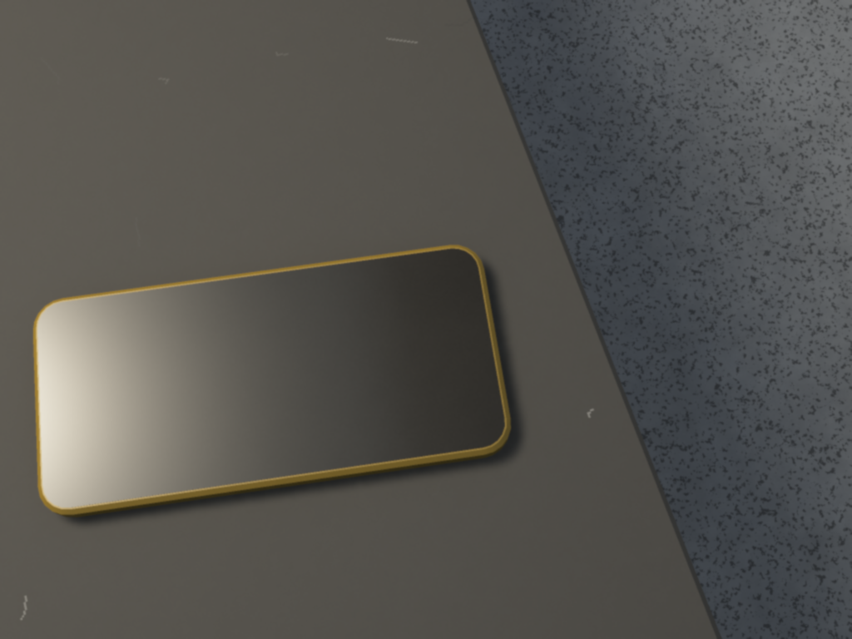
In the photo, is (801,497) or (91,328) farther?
(801,497)

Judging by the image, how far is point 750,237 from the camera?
104.4 centimetres

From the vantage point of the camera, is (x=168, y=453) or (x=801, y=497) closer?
(x=168, y=453)

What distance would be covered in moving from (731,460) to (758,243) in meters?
0.211

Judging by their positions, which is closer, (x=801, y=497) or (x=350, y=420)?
(x=350, y=420)

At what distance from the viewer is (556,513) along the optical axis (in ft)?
1.172

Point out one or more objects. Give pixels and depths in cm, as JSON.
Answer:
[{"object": "phone", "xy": [266, 380], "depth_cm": 36.4}]

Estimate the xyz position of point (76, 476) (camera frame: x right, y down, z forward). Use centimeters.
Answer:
(-11.1, 5.0, 35.4)

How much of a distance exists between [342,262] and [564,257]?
7.7 centimetres

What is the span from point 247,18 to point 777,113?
789 millimetres

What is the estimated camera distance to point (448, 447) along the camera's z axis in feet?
1.168

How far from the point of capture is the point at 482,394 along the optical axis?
36.2cm

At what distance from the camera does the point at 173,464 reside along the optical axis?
35.5 cm

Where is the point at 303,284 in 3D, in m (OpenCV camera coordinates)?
(-0.041, -0.012, 0.375)

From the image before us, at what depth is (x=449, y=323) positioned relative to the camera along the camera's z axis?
14.56 inches

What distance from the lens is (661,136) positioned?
1079 mm

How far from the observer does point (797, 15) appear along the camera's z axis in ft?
3.685
